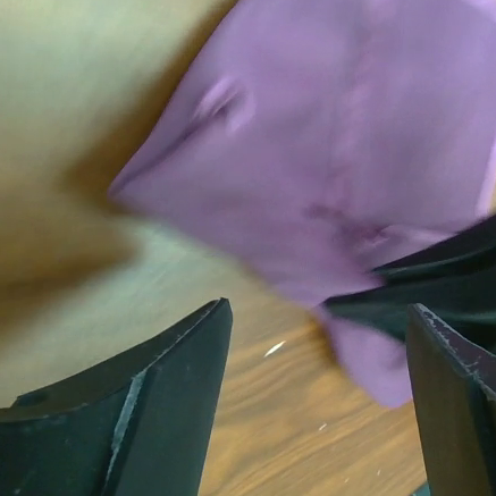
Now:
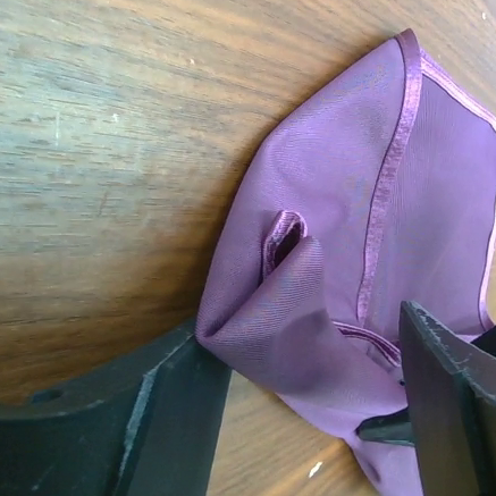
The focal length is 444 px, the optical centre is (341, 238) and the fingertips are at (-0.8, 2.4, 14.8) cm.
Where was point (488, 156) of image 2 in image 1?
[495, 59]
